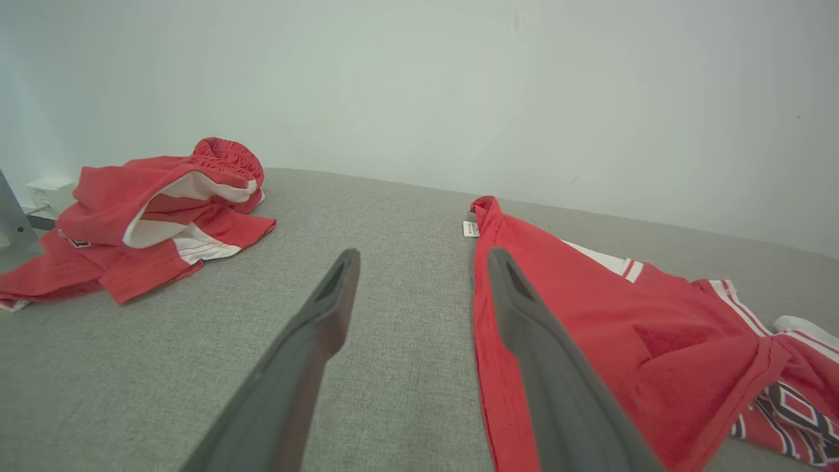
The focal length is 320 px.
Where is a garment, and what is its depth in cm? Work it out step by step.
Pixel: (155, 220)
Endpoints: (115, 167), (145, 292)
Span in the image = √((145 - 115)² + (292 - 167)²) = 129 px
True span ≈ 9.3 cm
Depth = focal length × true span / span in the image = 320 × 9.3 / 129 = 23.1 cm
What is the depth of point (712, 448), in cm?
16.9
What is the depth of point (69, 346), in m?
0.20
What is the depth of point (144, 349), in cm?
20.2
